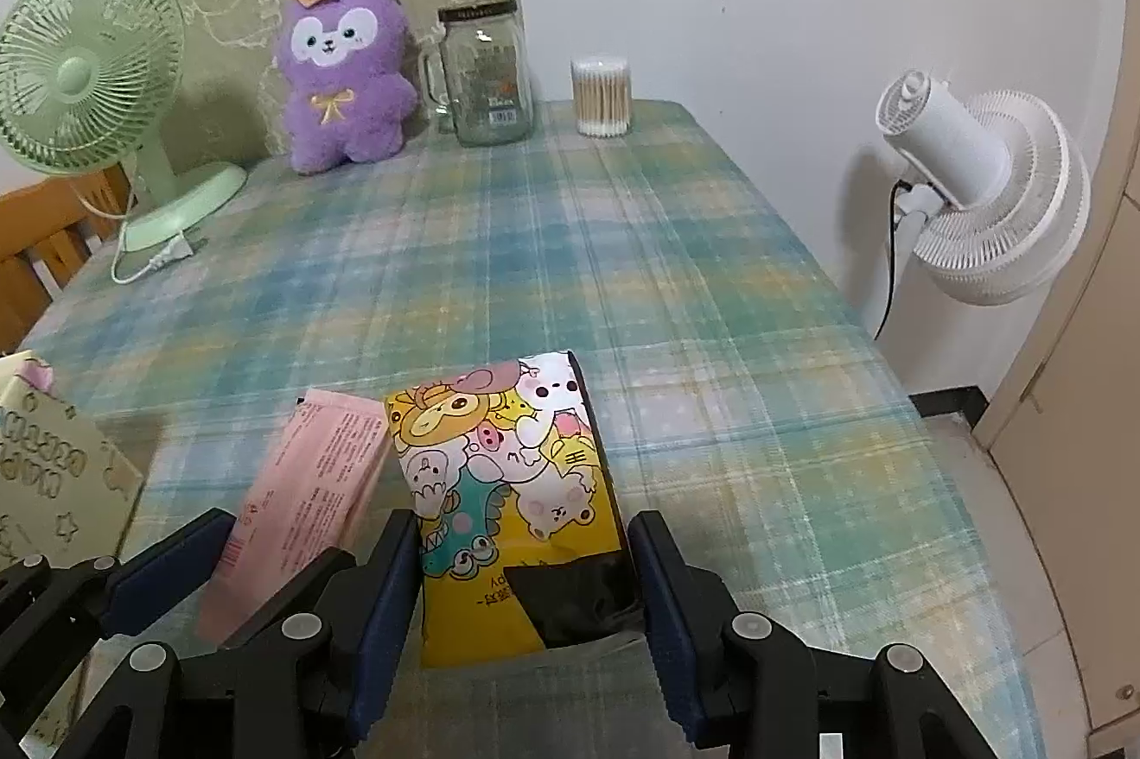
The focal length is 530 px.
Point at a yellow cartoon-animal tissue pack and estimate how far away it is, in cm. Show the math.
Position in the image: (522, 557)
Edge pixels: (420, 525), (611, 489)
Size in pixels = √((611 − 420)² + (525 − 489)²) = 194 px
Actual size ≈ 4.2 cm
Distance from the camera = focal length × actual size / size in pixels = 530 × 4.2 / 194 = 11.5 cm
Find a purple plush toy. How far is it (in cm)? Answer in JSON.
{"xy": [340, 50], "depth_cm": 41.6}
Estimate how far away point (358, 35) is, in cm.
41.6
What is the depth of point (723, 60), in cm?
50.9
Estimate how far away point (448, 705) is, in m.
0.155
